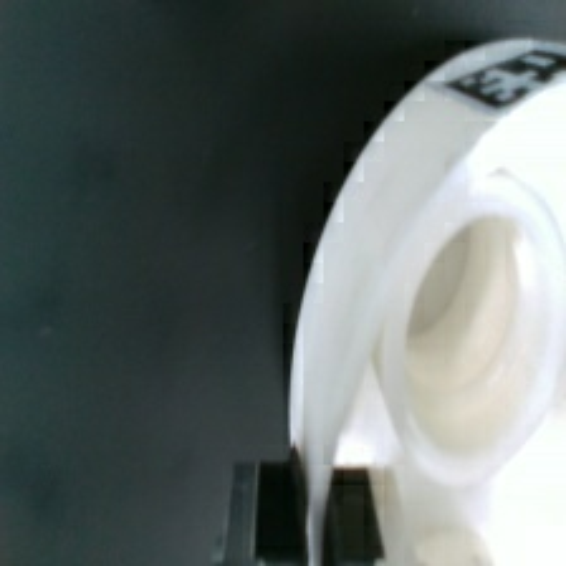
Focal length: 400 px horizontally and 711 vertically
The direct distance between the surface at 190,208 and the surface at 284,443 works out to 49 millimetres.
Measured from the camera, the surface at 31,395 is 114 millimetres away.
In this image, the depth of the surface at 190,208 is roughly 107 millimetres.
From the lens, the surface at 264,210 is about 108 millimetres away.
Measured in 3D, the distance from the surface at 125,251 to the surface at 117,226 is 4 millimetres.
